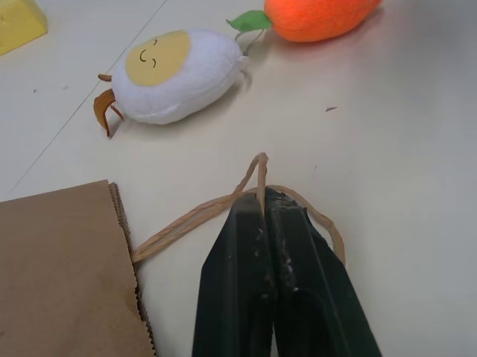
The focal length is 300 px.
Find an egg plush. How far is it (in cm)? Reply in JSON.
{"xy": [176, 74], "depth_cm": 18.3}
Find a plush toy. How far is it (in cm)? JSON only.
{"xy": [299, 20], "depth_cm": 20.0}
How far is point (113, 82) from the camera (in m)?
0.20
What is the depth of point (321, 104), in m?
0.19
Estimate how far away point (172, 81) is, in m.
0.18
